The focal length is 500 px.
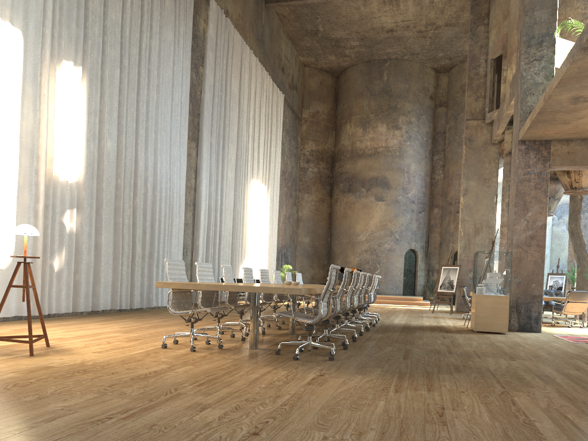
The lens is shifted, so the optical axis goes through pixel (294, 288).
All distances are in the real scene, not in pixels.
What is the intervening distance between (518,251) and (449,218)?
14.8 m

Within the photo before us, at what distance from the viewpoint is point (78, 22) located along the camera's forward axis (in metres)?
8.88

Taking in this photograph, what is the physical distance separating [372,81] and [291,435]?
24.3 m

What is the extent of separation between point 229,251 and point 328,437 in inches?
547

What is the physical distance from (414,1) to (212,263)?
1291 centimetres

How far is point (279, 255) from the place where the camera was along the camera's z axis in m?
22.5

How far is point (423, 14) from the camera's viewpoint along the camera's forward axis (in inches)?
784

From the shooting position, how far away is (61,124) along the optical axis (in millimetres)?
8553

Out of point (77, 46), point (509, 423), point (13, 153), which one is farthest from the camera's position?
point (77, 46)

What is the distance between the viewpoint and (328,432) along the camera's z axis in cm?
280

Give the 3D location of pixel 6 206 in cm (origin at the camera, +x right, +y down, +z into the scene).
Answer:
(-431, -123, 755)

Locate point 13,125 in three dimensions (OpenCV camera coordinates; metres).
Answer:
(-4.22, -2.46, 7.60)

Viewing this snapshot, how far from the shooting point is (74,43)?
8858 millimetres

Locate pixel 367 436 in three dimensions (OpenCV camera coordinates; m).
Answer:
(0.40, 0.81, 2.75)

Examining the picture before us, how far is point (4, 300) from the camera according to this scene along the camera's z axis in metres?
5.06

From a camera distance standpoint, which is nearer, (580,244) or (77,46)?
(77,46)

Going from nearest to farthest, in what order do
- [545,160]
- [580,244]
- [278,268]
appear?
[545,160]
[580,244]
[278,268]

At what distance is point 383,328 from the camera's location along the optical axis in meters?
9.53

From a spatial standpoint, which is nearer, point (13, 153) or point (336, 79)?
point (13, 153)

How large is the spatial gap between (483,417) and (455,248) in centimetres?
2191

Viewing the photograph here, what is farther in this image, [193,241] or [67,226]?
[193,241]

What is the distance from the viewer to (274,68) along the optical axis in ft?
67.2

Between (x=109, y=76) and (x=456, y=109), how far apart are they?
18.9 meters
